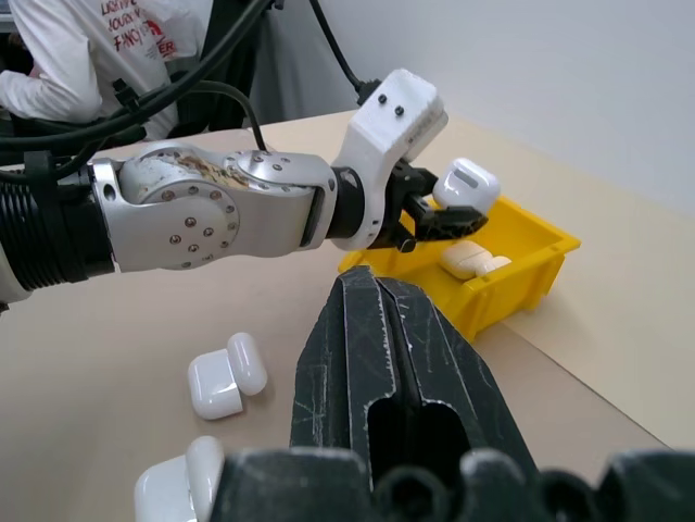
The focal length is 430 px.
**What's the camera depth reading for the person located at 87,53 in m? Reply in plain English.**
The person located at 87,53 sits about 0.915 meters away.

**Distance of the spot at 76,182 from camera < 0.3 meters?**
Yes

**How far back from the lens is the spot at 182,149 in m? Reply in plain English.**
0.224 meters or so.

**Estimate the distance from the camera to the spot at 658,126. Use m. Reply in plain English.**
Somewhere near 0.571 meters.

